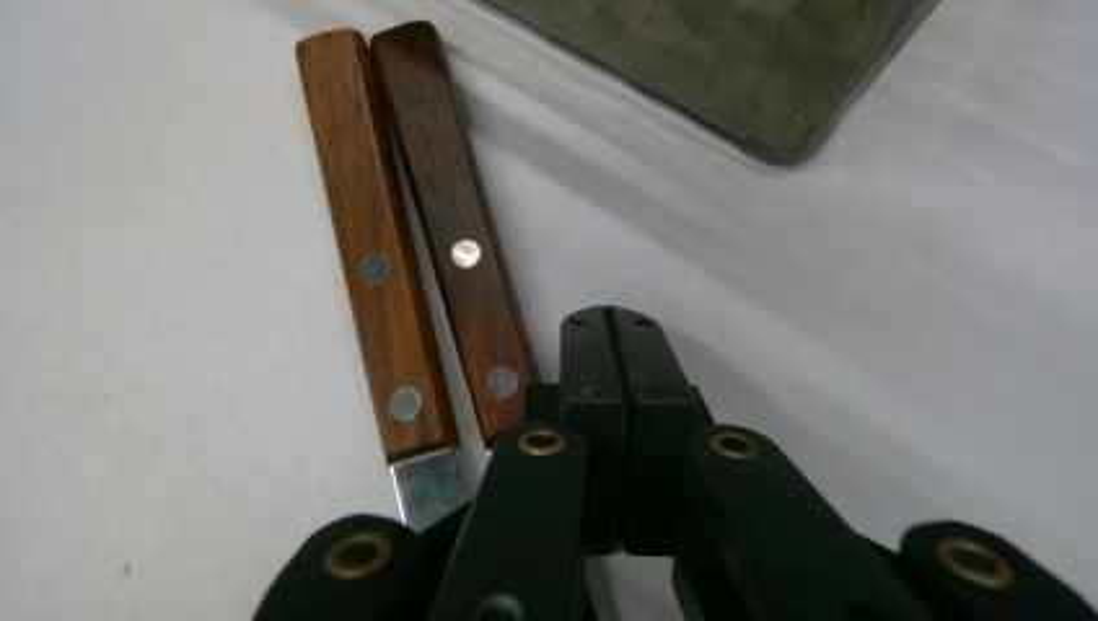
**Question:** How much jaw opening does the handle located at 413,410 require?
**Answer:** 0.5 in.

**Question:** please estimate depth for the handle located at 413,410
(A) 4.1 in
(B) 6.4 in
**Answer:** A

